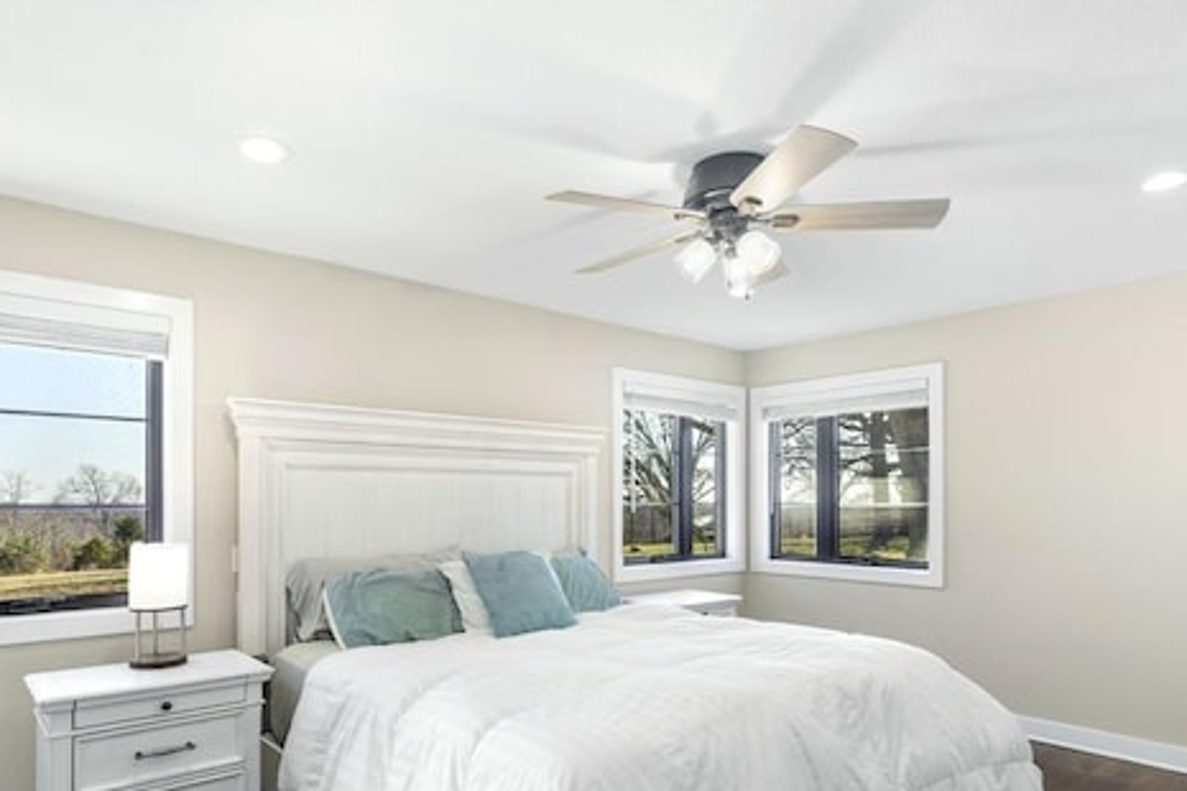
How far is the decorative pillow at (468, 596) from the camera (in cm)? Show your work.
Opposite edges: (450, 559), (480, 634)
Real size ≈ 35.2 cm
Size in the image = sqrt((480 - 450)^2 + (634 - 559)^2) = 81 px
Focal length ≈ 770 px
Distance = focal length * real size / size in the image = 770 * 35.2 / 81 = 334.6 cm
